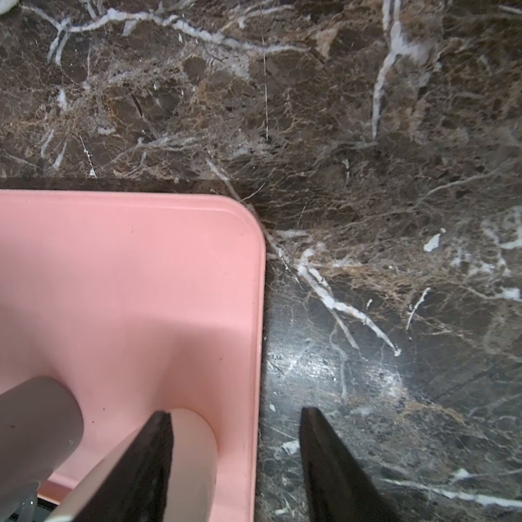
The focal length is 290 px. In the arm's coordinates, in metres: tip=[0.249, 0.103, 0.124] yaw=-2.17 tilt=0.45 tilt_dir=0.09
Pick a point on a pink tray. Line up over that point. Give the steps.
Pink tray: pixel (104, 290)
Spot straight below the gripper: (282, 315)
Offset right in the picture ≈ -0.144 m
Offset up in the picture ≈ 0.009 m
Picture right, in the arm's axes = (cos(yaw), sin(yaw)) = (cos(-2.17), sin(-2.17)) = (-0.564, -0.826)
Picture up, in the arm's axes = (-sin(yaw), cos(yaw)) = (0.826, -0.564)
Move = offset right × picture right + offset up × picture up = -0.144 × (-0.564, -0.826) + 0.009 × (0.826, -0.564) = (0.089, 0.114) m
Target = tip + move = (0.249, 0.103) + (0.089, 0.114) = (0.338, 0.217) m
Length of the move = √(0.089² + 0.114²) = 0.145 m
Lined up already (within 0.02 m)? 0.145 ≥ 0.02, so no
